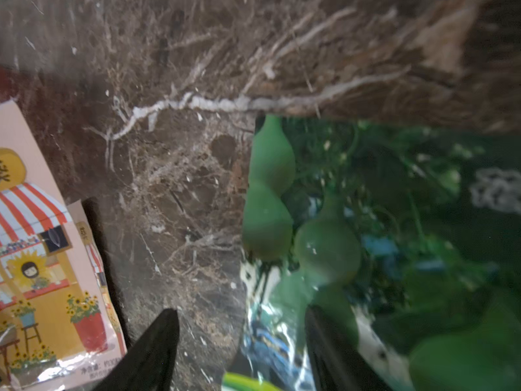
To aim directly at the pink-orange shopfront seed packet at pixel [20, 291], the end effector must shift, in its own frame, down.
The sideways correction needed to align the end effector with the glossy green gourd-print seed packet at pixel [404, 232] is 5.2 centimetres right.
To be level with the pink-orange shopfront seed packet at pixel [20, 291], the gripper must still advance 3.9 centimetres.
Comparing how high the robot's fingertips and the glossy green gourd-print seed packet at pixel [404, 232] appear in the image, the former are lower.
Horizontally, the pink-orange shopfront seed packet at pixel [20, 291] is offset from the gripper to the left.
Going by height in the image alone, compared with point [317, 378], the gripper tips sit higher.
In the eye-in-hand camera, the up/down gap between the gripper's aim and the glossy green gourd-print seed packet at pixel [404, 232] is 4.6 centimetres up.
